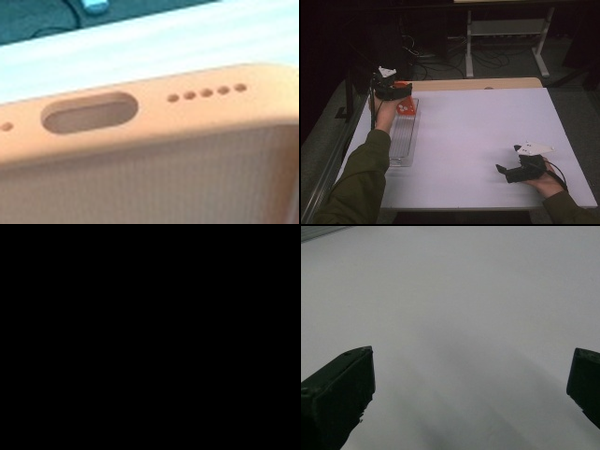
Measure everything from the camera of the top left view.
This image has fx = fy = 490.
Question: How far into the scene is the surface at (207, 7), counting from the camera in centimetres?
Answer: About 40.9 cm

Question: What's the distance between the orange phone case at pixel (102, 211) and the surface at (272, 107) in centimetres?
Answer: About 2.9 cm

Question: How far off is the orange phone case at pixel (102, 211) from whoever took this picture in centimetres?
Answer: About 7.7 cm

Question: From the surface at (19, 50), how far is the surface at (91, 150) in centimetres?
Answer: About 31.2 cm

